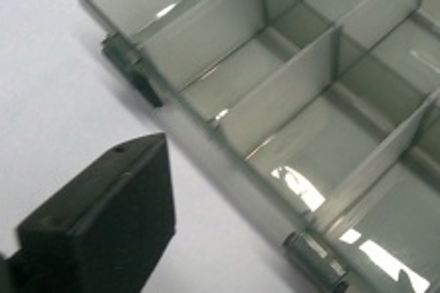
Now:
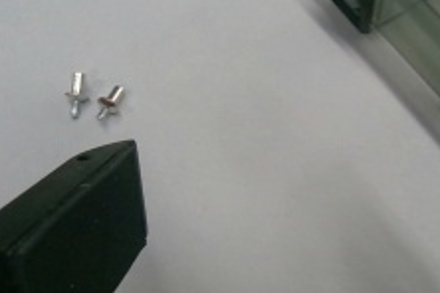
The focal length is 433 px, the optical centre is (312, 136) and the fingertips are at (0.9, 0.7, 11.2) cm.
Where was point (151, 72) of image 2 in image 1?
out of view
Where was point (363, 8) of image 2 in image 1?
[142, 89]
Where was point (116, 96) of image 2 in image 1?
out of view
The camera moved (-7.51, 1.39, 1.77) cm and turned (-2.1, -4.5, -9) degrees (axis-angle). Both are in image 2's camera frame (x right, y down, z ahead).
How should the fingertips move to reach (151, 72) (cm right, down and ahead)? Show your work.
Same point in image 1: out of view, so can't triangulate
Estimated depth ≈ 18.9 cm
Right of the camera = (x - centre x) · depth / focal length = (151 - 312) · 18.9 / 433 = -7.0 cm
Down from the camera = (y - centre y) · depth / focal length = (72 - 136) · 18.9 / 433 = -2.8 cm
From the fingertips = (right, down, depth) - fingertips = (-7.0, -2.8, 18.9) - (0.9, 0.7, 11.2) = (-7.9, -3.5, 7.7) cm
Would the fingertips close on that exact spot? no
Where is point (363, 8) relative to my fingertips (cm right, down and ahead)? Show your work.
Same point in image 1: (142, 89)
Lens distortion: small
Corrected for the turn = (142, 89) rotated by (2.1, 4.5, 9) degrees = (190, 51)
Shift in x = 190 - 363 = -173 px
Pixels from centre = 190 - 312 = -122 px
Depth = (focal length · move right - pixels from centre · move ahead) / shift = (433 · (-7.51) - (-122) · 1.77) / (-173) = (-3251.83 - (-215.94)) / (-173) = -3035.89 / (-173) = 17.5 cm
Right of the camera = (x - centre x) · depth / focal length = (363 - 312) · 17.5 / 433 = 2.1 cm
Down from the camera = (y - centre y) · depth / focal length = (8 - 136) · 17.5 / 433 = -5.2 cm
From the fingertips = (right, down, depth) - fingertips = (2.1, -5.2, 17.5) - (0.9, 0.7, 11.2) = (1.2, -5.9, 6.3) cm
Would the fingertips close on that exact spot? no
